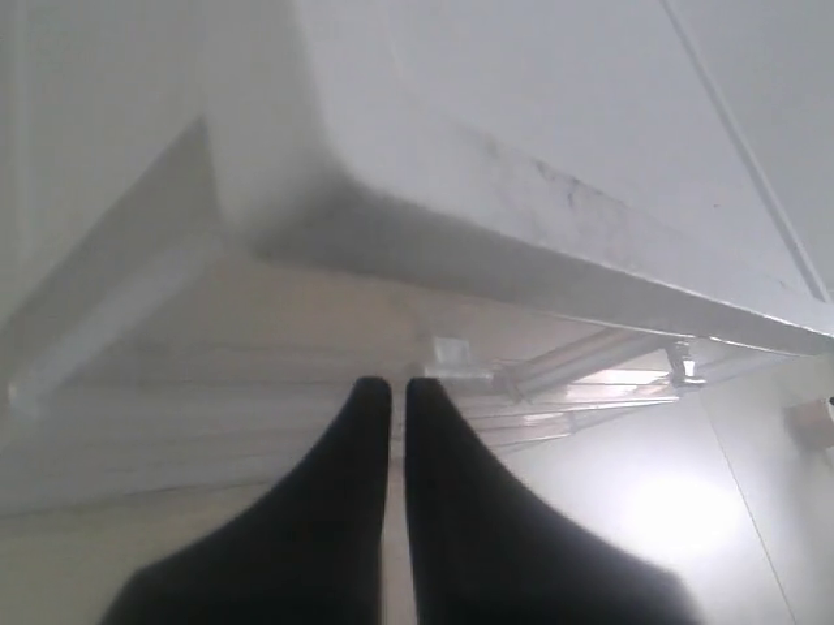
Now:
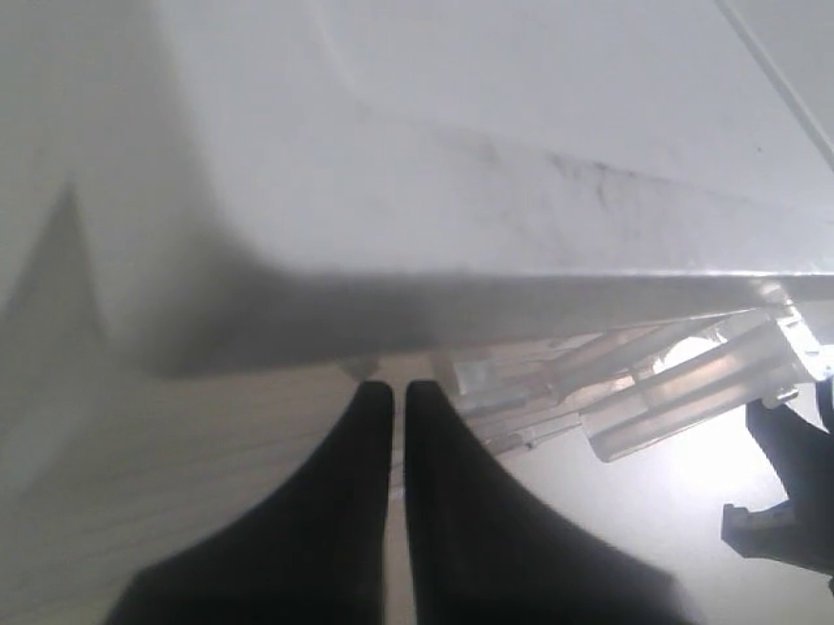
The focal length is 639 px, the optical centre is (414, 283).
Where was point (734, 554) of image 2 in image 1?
hidden
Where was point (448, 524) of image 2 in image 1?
on the gripper
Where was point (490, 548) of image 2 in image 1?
on the gripper
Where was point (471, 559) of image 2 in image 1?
on the gripper
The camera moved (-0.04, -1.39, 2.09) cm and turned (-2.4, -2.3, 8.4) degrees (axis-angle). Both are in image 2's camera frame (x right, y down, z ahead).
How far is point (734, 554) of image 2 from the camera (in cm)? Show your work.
Match in image 1: hidden, so can't triangulate
Depth by eye ~ 53.3 cm
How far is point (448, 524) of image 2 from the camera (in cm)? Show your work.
Match in image 1: it moves with the camera, so can't triangulate
Depth by eye ~ 7.0 cm
